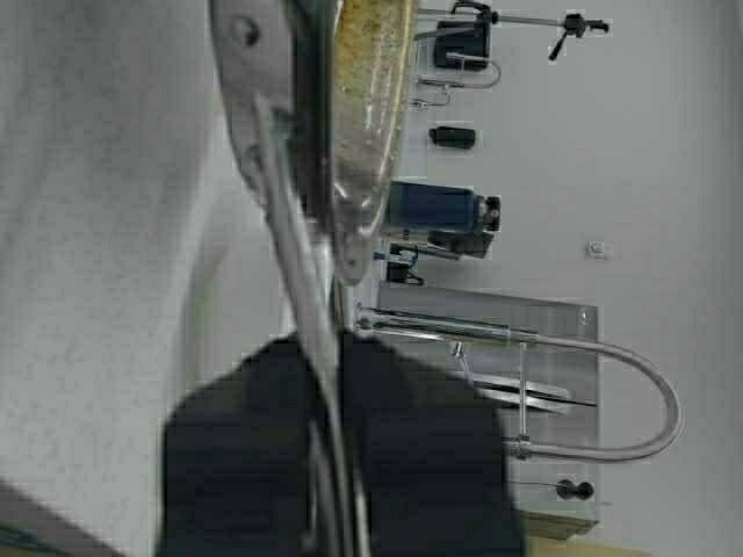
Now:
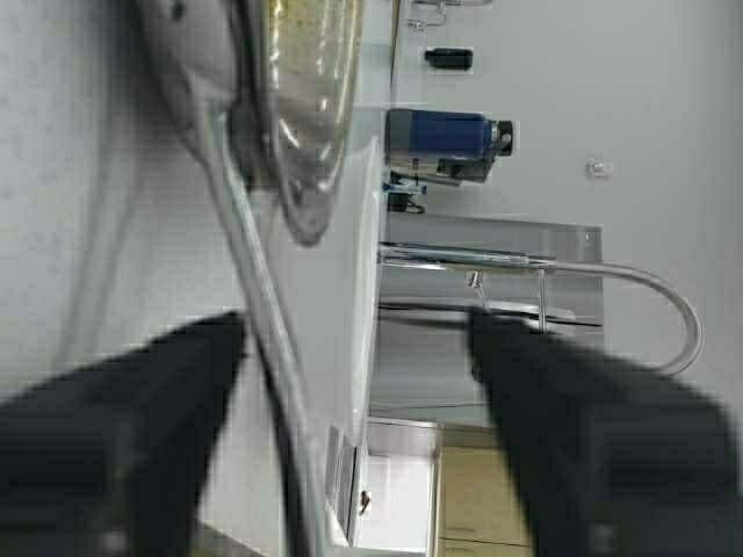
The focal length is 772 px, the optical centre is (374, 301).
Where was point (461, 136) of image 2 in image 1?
[450, 210]
